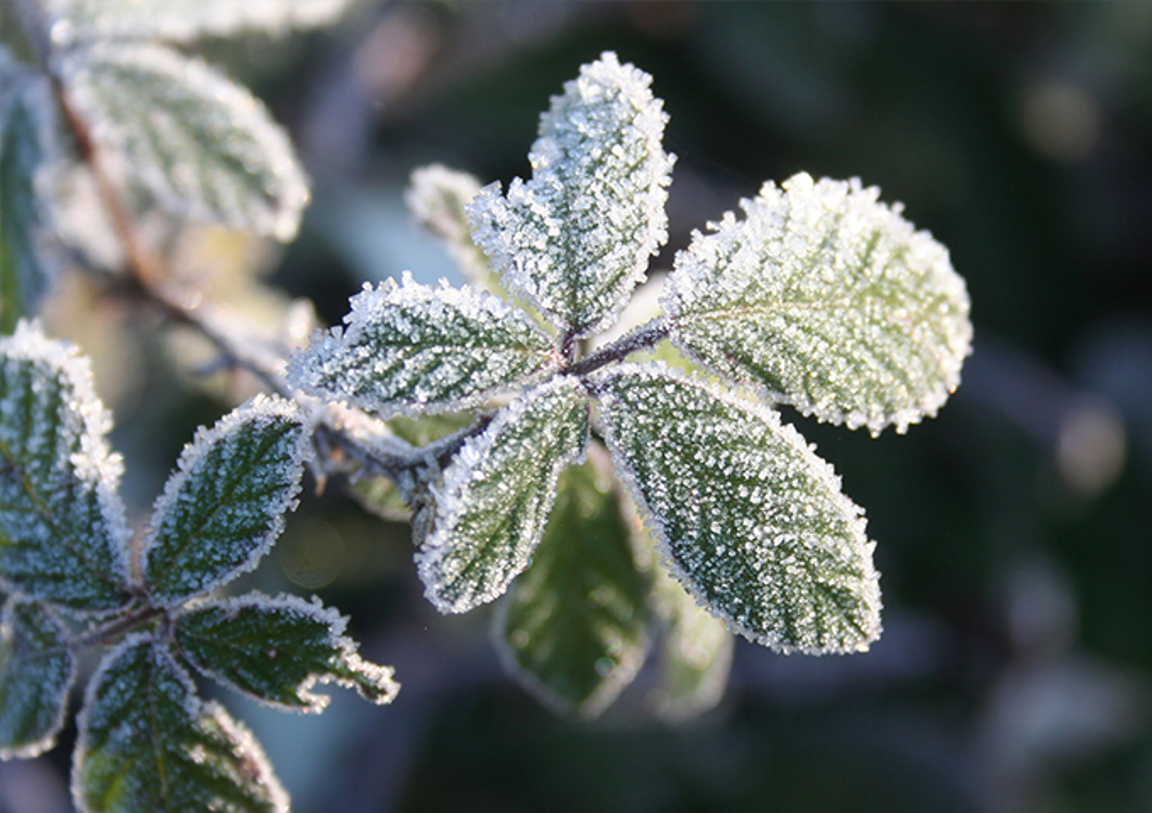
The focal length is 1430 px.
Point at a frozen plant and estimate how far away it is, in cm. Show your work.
Pixel: (654, 419)
Opposite edges: (299, 388), (969, 342)
Size in pixels = sqrt((969 - 299)^2 + (388 - 342)^2) = 672 px
Physical size ≈ 8.3 cm
Distance = focal length * physical size / size in pixels = 1430 * 8.3 / 672 = 17.7 cm
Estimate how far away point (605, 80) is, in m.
0.180
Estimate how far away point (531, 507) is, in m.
0.174
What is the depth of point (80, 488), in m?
0.192
